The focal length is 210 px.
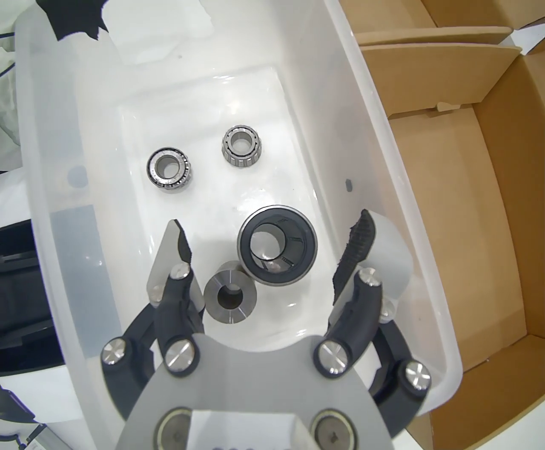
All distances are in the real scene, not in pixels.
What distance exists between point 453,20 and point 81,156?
43.8 centimetres

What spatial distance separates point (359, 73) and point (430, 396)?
0.604 ft

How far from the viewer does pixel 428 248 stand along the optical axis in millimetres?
105

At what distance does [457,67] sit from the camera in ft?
0.55

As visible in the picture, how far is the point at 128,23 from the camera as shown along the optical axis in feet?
0.43

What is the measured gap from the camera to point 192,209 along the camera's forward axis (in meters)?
0.19

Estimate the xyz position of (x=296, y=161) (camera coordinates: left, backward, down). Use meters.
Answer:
(-0.030, -0.203, -0.055)

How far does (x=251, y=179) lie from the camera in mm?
199

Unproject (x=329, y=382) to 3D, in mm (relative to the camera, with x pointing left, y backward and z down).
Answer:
(-17, -52, 44)

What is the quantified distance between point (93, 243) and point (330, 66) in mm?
244

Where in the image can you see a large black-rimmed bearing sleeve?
(278, 251)

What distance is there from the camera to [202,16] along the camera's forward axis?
5.64 inches

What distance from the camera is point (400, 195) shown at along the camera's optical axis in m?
0.11

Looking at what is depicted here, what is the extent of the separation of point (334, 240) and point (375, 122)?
0.375 feet

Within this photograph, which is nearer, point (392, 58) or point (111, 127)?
point (392, 58)

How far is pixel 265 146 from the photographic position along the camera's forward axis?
202 mm

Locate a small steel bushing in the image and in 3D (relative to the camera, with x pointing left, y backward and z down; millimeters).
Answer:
[229,298], at (26, -143, 58)

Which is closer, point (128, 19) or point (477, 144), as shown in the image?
point (128, 19)
